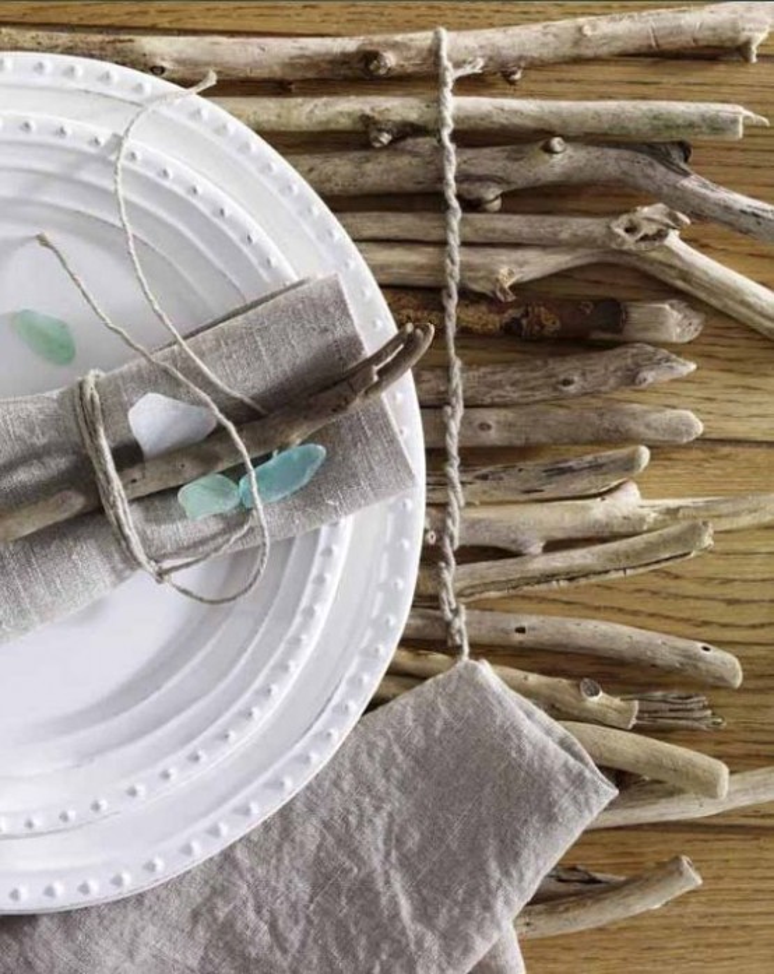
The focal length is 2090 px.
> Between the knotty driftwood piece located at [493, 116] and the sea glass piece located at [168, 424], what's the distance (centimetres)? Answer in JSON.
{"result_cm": 16.5}
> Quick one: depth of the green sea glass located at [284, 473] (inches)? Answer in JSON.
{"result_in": 25.3}
